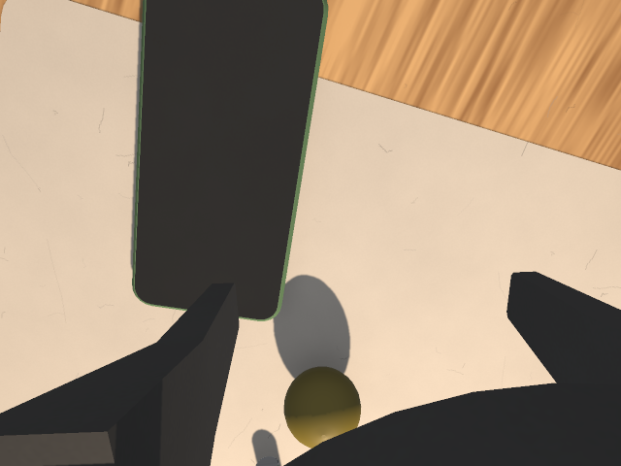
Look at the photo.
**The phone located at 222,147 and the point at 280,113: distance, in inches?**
1.2 inches

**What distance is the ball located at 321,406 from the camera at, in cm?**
19.5 centimetres

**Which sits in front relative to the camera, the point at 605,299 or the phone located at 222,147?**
the phone located at 222,147

